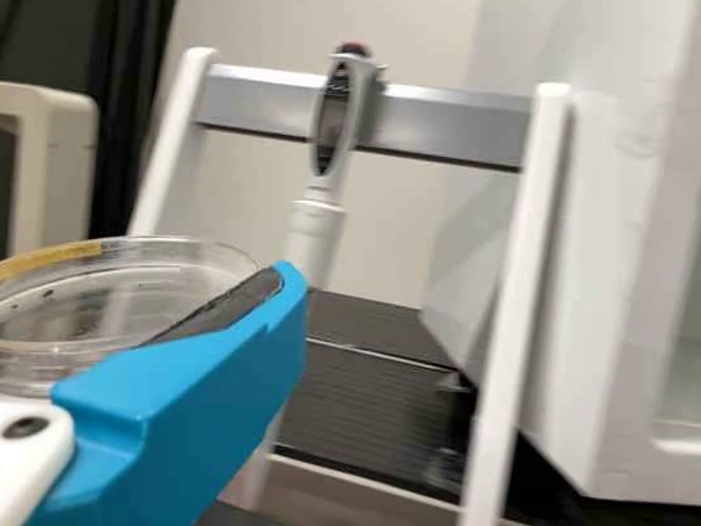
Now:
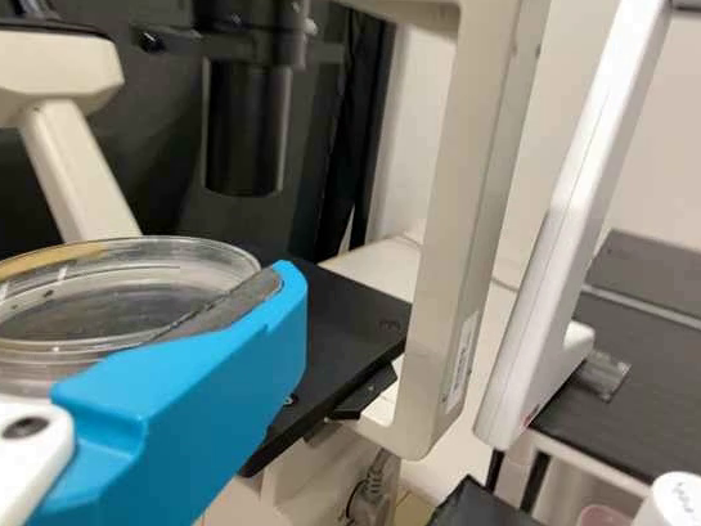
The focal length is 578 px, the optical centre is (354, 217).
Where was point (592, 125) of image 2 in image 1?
[149, 192]
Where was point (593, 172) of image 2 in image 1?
[148, 222]
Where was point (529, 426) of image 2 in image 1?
hidden
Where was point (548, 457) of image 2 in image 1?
hidden
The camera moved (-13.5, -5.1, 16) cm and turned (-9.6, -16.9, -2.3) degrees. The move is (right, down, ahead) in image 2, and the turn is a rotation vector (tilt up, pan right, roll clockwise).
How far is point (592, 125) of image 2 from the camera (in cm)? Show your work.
Same point in image 1: (149, 192)
Lens distortion: small
Corrected for the turn = (149, 192) rotated by (9.6, 16.9, 2.3) degrees = (328, 92)
Shift in x = 328 - 592 = -264 px
Pixels from centre = 328 - 354 = -26 px
Depth = (focal length × move right - pixels from centre × move ahead) / shift = (578 × (-13.5) - (-26) × 16) / (-264) = (-7803 - (-416)) / (-264) = -7387 / (-264) = 28.0 cm
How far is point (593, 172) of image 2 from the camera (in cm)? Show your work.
Same point in image 1: (148, 222)
Lens distortion: small
Corrected for the turn = (148, 222) rotated by (9.6, 16.9, 2.3) degrees = (327, 122)
Shift in x = 327 - 593 = -266 px
Pixels from centre = 327 - 354 = -27 px
Depth = (focal length × move right - pixels from centre × move ahead) / shift = (578 × (-13.5) - (-27) × 16) / (-266) = (-7803 - (-432)) / (-266) = -7371 / (-266) = 27.7 cm
